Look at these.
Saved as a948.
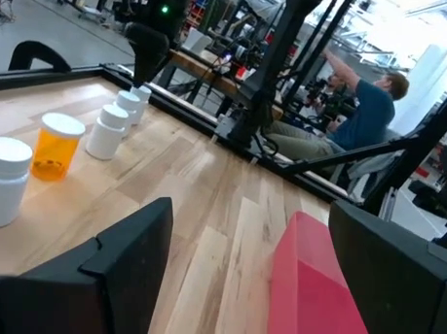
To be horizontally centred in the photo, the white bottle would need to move right.
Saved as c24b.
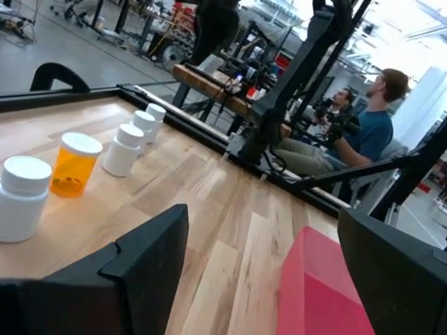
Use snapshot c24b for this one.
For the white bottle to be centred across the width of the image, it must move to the right.
